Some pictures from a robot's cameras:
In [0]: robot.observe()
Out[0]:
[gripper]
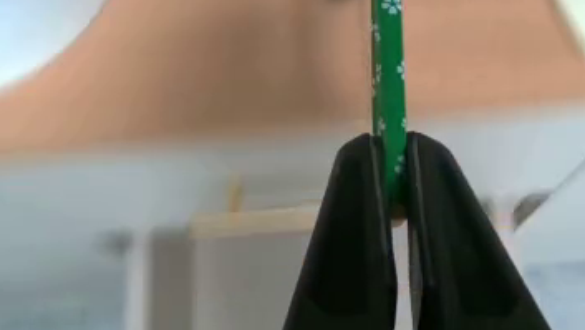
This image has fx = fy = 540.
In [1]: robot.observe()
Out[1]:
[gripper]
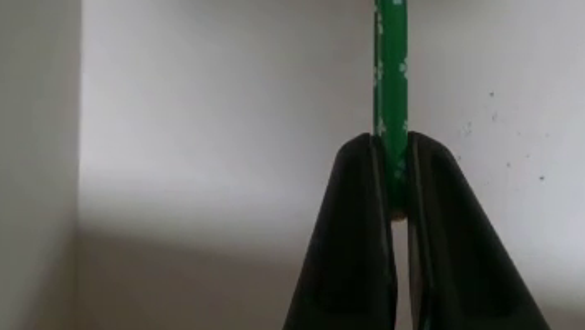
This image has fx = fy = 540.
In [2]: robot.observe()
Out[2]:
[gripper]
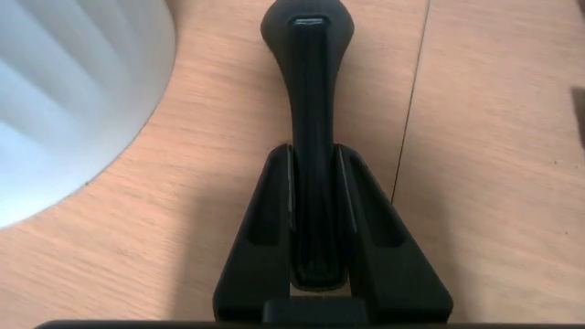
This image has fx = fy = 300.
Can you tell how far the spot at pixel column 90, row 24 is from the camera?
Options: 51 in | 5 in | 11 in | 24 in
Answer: 5 in
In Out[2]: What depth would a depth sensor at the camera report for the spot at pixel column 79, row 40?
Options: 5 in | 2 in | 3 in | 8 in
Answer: 5 in
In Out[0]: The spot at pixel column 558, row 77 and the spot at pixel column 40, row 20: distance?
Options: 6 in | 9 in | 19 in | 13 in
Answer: 9 in
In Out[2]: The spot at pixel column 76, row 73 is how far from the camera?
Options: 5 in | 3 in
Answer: 5 in
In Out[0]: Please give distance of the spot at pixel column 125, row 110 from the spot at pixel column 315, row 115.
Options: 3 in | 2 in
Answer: 3 in
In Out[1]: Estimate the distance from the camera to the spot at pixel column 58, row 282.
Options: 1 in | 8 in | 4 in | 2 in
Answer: 8 in
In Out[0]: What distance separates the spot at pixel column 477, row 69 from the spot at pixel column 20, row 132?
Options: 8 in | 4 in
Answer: 8 in
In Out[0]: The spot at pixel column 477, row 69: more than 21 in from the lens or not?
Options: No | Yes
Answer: No
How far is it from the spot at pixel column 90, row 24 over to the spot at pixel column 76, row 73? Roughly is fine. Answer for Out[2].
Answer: 1 in
